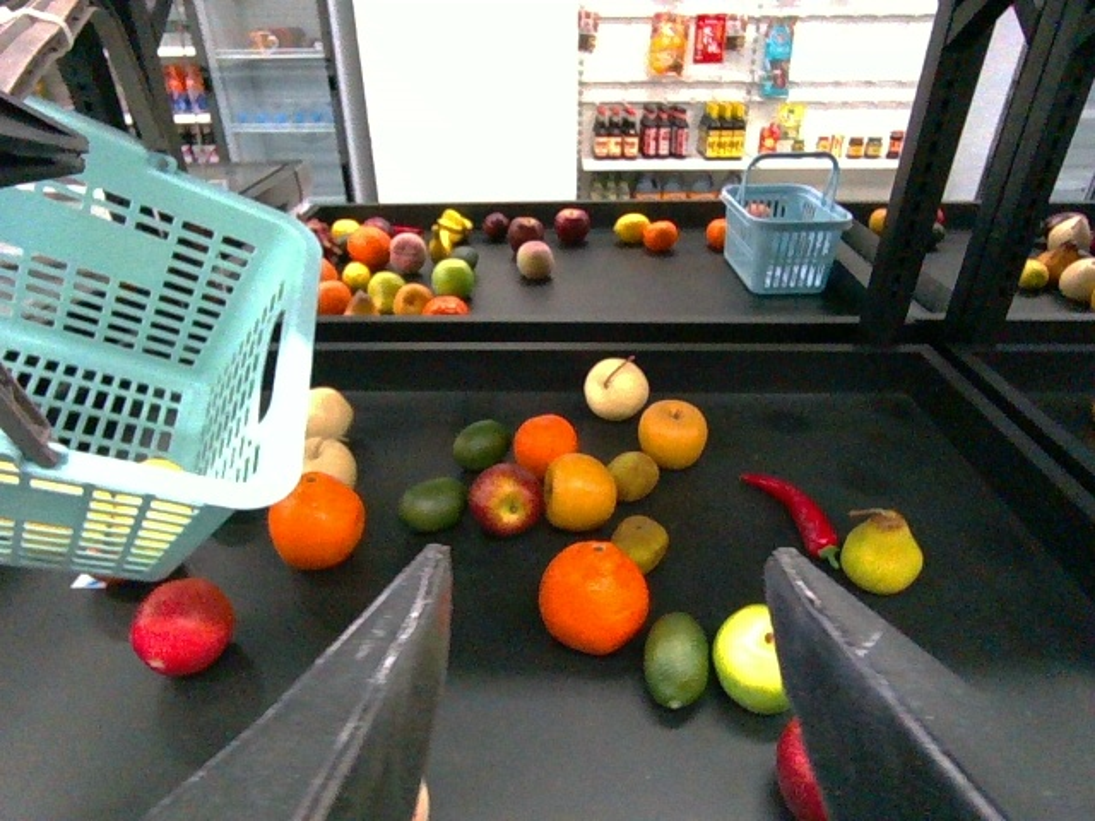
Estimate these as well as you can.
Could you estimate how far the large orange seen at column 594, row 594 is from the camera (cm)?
58cm
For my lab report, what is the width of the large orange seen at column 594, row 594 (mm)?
97mm
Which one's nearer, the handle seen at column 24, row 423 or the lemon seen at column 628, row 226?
the handle
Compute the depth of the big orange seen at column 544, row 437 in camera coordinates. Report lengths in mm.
832mm
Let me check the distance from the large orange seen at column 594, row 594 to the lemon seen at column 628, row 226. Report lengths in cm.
137cm
